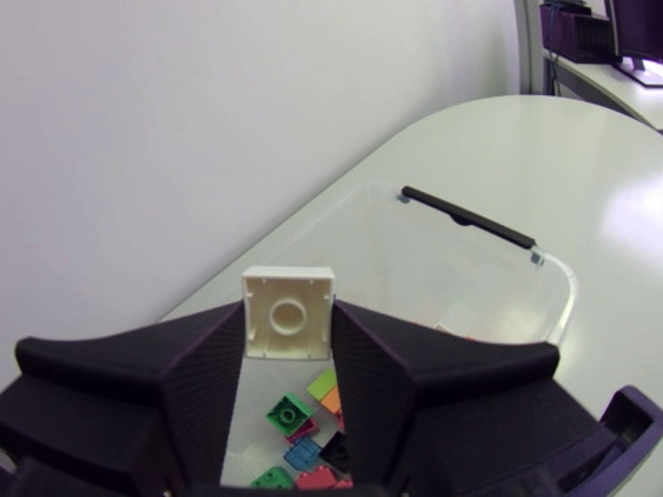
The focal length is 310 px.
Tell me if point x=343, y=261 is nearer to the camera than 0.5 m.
yep
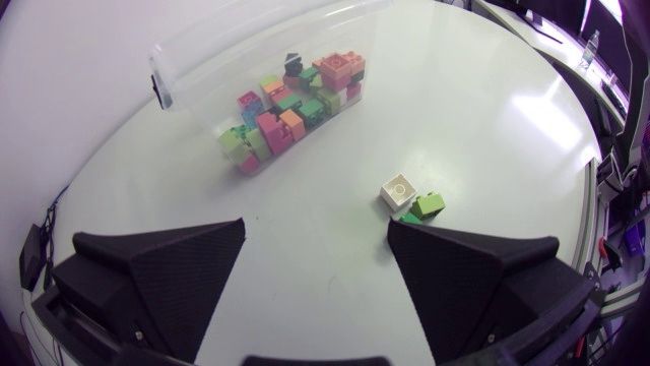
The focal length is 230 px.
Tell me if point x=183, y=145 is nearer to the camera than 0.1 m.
nope
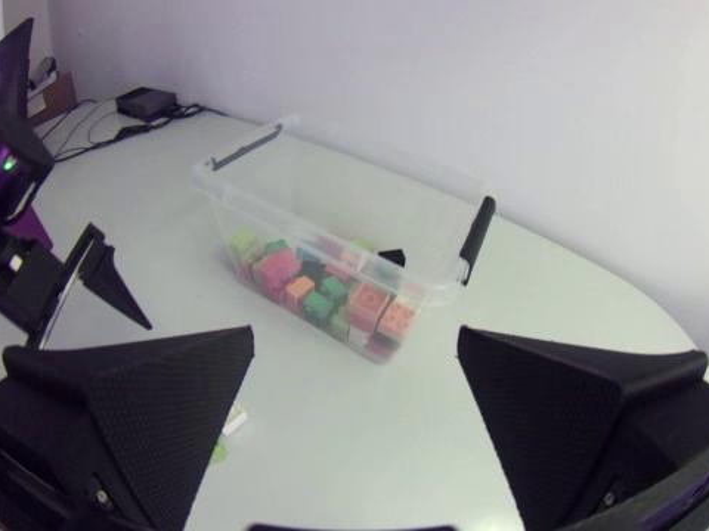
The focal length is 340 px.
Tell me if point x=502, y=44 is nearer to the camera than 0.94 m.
yep
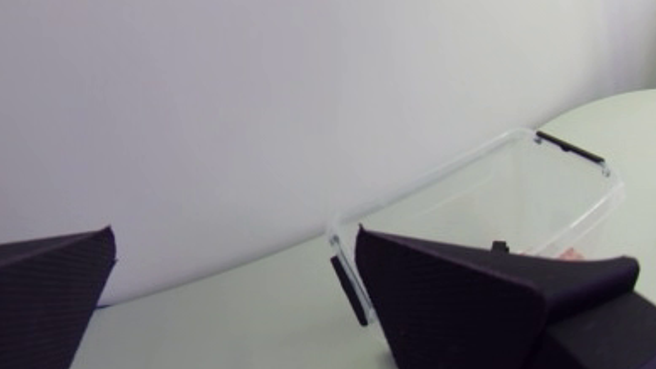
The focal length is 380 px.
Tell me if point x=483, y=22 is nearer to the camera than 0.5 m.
nope
